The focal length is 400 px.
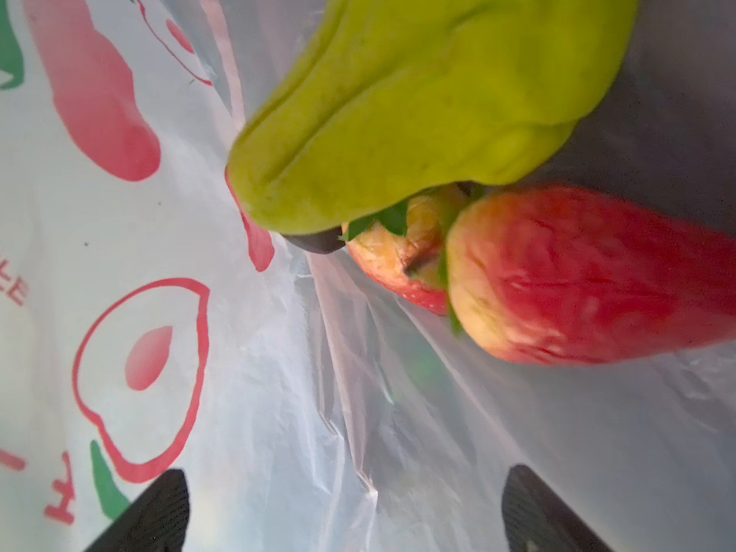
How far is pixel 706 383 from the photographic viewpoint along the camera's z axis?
4.84 inches

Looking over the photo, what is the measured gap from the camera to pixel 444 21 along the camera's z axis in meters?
0.074

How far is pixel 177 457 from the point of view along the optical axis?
20.3cm

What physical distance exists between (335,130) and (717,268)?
0.082 meters

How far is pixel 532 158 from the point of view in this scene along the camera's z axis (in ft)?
0.308

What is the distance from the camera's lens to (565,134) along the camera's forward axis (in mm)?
93

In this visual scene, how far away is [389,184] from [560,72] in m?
0.038

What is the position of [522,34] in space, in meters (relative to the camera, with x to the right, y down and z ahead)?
(0.027, -0.041, 0.072)

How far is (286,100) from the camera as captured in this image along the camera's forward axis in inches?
3.57

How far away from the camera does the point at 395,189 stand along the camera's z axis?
0.090m

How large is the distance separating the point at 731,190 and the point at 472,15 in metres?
0.074

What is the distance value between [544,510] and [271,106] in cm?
9.9

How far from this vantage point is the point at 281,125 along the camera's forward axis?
0.089 metres

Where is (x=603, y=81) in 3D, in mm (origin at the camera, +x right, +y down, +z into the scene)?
(47, -37, 83)

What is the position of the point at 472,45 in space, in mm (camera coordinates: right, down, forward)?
(19, -40, 73)

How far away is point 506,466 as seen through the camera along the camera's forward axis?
0.177m

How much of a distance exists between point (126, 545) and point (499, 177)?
0.104 meters

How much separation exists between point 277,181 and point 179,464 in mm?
183
